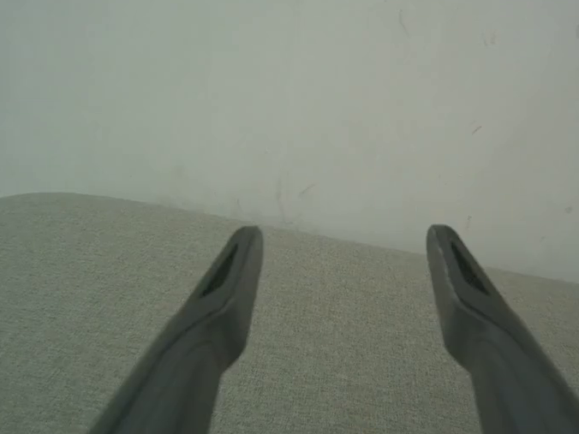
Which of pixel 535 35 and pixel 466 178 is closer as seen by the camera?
pixel 535 35

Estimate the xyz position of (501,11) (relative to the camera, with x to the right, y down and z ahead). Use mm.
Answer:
(234, -230, 419)

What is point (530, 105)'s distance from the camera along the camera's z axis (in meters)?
0.46

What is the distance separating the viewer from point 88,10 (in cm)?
53.6

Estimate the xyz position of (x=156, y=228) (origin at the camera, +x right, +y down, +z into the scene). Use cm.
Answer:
(-12.4, 0.9, 42.6)

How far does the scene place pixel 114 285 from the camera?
34.7 centimetres

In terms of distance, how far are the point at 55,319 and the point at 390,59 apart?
0.40 metres

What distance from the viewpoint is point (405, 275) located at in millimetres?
361

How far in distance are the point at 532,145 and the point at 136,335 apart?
1.516 feet

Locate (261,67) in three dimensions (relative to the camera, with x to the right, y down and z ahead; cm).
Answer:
(-3.4, -18.4, 51.5)

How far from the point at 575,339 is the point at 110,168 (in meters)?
0.59

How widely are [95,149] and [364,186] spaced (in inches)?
14.75

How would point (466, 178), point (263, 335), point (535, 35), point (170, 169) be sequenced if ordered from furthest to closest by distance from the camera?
point (170, 169) → point (466, 178) → point (535, 35) → point (263, 335)

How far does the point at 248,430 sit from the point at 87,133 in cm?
50.6

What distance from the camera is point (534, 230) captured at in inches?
20.58

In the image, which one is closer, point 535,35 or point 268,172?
point 535,35

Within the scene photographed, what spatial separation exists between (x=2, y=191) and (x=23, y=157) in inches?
2.97

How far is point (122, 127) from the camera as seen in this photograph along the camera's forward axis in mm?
597

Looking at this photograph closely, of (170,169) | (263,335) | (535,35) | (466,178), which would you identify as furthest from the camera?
(170,169)

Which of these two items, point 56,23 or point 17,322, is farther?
point 56,23

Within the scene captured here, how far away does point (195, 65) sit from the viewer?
534 millimetres

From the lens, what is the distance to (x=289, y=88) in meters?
0.52

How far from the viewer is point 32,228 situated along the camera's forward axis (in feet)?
1.38
